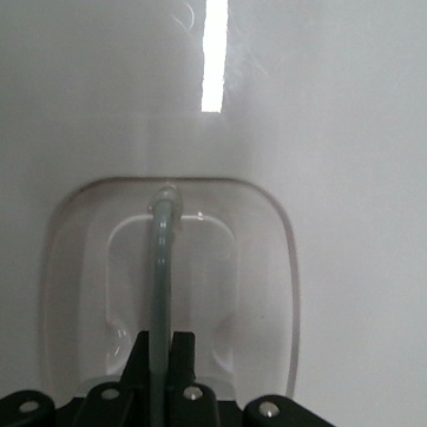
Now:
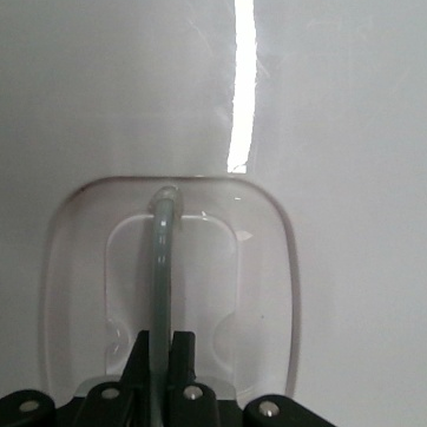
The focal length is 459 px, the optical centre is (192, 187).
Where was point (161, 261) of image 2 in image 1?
moved
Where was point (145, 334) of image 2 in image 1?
on the gripper
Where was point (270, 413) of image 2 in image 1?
on the gripper
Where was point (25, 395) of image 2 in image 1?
on the gripper
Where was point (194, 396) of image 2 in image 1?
on the gripper
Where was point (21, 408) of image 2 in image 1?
on the gripper
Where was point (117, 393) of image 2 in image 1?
on the gripper
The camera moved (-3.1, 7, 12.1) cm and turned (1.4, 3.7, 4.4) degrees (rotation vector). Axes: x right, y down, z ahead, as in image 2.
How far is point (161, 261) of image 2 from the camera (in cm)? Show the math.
Same point in image 1: it moved, so can't triangulate
Estimated depth ≈ 16.1 cm
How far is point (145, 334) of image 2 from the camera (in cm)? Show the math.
Same point in image 1: it moves with the camera, so can't triangulate
Estimated depth ≈ 16.0 cm
